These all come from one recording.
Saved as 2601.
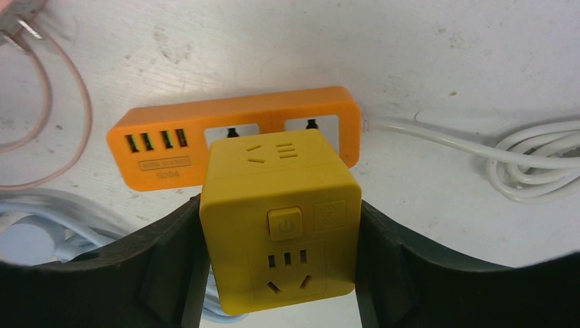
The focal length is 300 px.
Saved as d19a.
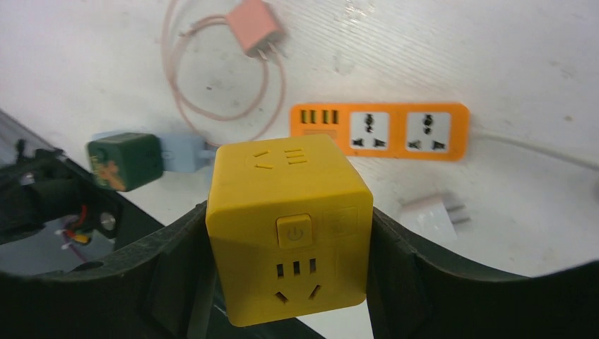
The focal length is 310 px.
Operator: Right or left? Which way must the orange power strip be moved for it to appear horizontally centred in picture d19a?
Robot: Left
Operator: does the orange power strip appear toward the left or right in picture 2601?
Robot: Left
